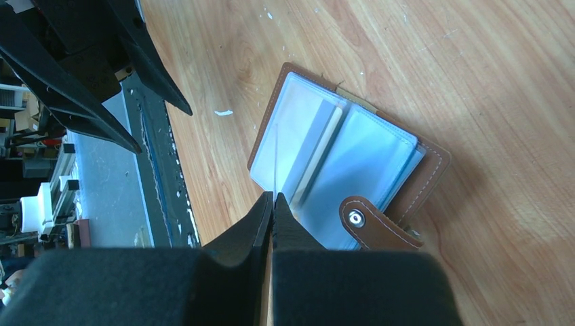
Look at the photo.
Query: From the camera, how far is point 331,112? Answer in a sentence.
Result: It's roughly 0.199 m from the lens.
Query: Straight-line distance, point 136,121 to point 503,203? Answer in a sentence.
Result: They're about 0.487 m apart.
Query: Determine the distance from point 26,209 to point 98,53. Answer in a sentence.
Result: I get 0.926 m.
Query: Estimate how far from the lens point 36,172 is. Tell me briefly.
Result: Approximately 3.884 m.
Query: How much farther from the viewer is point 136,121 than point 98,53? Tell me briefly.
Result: Around 0.228 m deeper.
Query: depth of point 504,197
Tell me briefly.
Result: 0.143 m from the camera.
